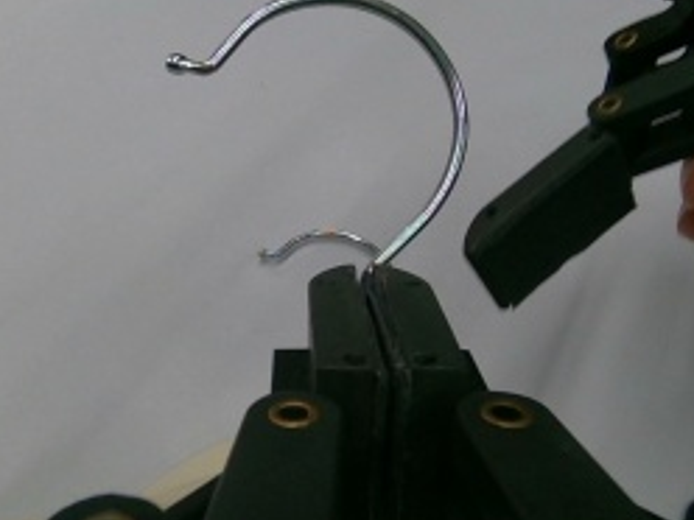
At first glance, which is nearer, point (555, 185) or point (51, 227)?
point (555, 185)

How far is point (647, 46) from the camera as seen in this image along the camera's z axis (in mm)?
145

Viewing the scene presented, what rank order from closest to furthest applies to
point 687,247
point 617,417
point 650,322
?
1. point 617,417
2. point 650,322
3. point 687,247

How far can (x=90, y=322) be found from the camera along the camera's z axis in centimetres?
21.1

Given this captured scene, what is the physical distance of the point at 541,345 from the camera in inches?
8.79

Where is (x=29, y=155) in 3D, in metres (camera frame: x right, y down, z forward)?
(-0.141, -0.047, 0.262)

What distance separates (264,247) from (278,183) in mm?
37

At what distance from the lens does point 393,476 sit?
0.261 ft

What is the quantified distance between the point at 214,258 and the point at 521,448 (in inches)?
7.23

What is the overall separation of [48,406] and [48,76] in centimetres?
18.4

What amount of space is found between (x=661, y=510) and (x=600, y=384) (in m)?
0.04

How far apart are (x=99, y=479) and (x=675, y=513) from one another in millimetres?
176

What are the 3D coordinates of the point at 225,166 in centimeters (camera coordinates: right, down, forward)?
(-5.4, -4.1, 26.8)

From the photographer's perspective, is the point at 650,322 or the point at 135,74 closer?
the point at 650,322

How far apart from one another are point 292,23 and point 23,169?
169mm

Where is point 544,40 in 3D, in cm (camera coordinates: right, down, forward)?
(10.9, -12.2, 35.0)

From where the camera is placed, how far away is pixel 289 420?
0.07 m

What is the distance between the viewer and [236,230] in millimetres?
245

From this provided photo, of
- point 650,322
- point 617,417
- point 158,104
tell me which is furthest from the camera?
point 158,104

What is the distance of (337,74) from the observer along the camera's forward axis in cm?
31.7

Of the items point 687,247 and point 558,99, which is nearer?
point 687,247

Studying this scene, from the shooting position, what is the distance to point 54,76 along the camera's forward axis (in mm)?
298

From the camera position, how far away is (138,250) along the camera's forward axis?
0.23 meters
